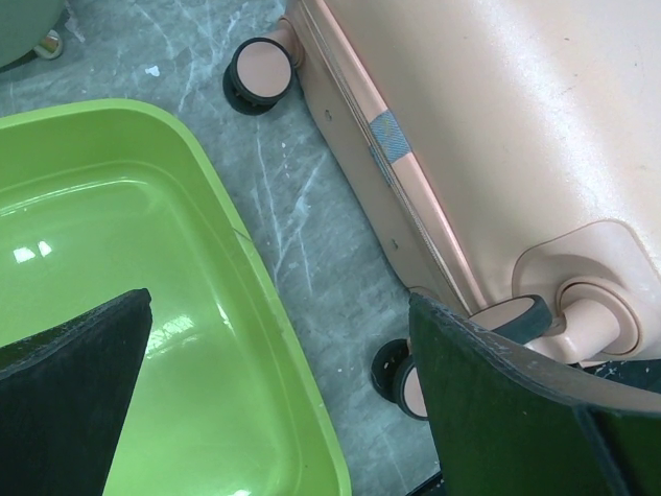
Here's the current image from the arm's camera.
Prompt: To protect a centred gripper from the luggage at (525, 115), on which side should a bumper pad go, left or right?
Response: Right

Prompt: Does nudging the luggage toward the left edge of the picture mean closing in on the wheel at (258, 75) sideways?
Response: Yes

